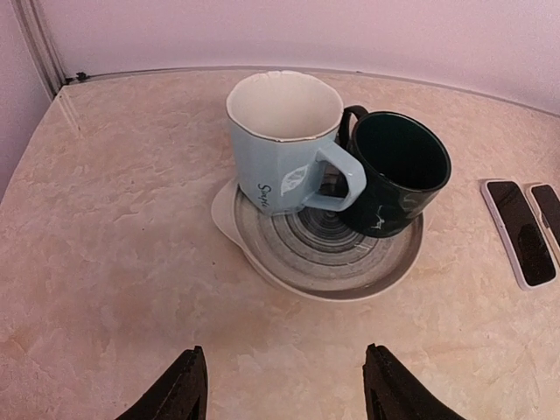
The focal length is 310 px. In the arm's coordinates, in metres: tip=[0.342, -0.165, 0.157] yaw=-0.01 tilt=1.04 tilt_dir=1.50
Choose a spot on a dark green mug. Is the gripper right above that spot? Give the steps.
Dark green mug: at (398, 171)
Going straight down, the gripper lands at: (263, 379)
Error right in the picture ≈ 0.128 m
Error up in the picture ≈ 0.181 m
Picture right, in the arm's axes = (cos(yaw), sin(yaw)) = (cos(-0.01), sin(-0.01)) = (1.000, -0.010)
Picture up, in the arm's axes = (-sin(yaw), cos(yaw)) = (0.010, 1.000)
Move = error right × picture right + error up × picture up = 0.128 × (1.000, -0.010) + 0.181 × (0.010, 1.000) = (0.130, 0.180) m
New position = tip + move = (0.342, -0.165) + (0.130, 0.180) = (0.472, 0.015) m
Distance to move = √(0.130² + 0.180²) = 0.222 m
Lined up (within 0.02 m)? 0.222 ≥ 0.02, so no
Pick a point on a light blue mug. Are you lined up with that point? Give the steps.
Light blue mug: at (280, 140)
Going straight down, the gripper lands at: (263, 379)
Error right in the picture ≈ 0.004 m
Error up in the picture ≈ 0.131 m
Picture right, in the arm's axes = (cos(yaw), sin(yaw)) = (cos(-0.01), sin(-0.01)) = (1.000, -0.010)
Picture up, in the arm's axes = (-sin(yaw), cos(yaw)) = (0.010, 1.000)
Move = error right × picture right + error up × picture up = 0.004 × (1.000, -0.010) + 0.131 × (0.010, 1.000) = (0.005, 0.131) m
New position = tip + move = (0.342, -0.165) + (0.005, 0.131) = (0.347, -0.034) m
Distance to move = √(0.005² + 0.131²) = 0.131 m
Lined up (within 0.02 m)? 0.131 ≥ 0.02, so no
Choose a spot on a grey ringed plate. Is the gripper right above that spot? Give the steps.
Grey ringed plate: at (350, 271)
Going straight down, the gripper lands at: (263, 379)
Error right in the picture ≈ 0.076 m
Error up in the picture ≈ 0.091 m
Picture right, in the arm's axes = (cos(yaw), sin(yaw)) = (cos(-0.01), sin(-0.01)) = (1.000, -0.010)
Picture up, in the arm's axes = (-sin(yaw), cos(yaw)) = (0.010, 1.000)
Move = error right × picture right + error up × picture up = 0.076 × (1.000, -0.010) + 0.091 × (0.010, 1.000) = (0.077, 0.090) m
New position = tip + move = (0.342, -0.165) + (0.077, 0.090) = (0.419, -0.075) m
Distance to move = √(0.077² + 0.090²) = 0.118 m
Lined up (within 0.02 m)? 0.118 ≥ 0.02, so no
